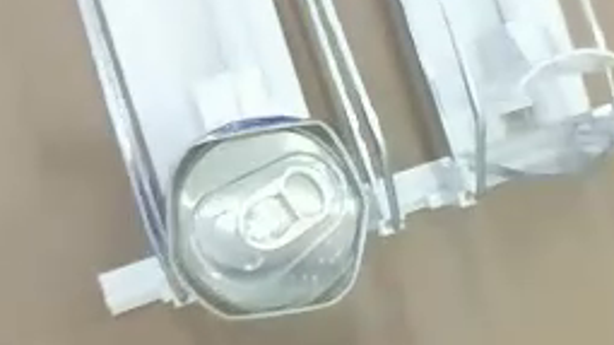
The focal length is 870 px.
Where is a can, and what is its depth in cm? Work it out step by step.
Pixel: (270, 203)
Edges: (169, 218), (367, 218)
Apparent span = 367 − 169 = 198 px
Physical span ≈ 4.9 cm
Distance = focal length × physical span / apparent span = 870 × 4.9 / 198 = 21.5 cm
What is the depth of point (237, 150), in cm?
21.0
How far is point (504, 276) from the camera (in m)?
0.37
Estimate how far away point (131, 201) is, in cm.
34.4
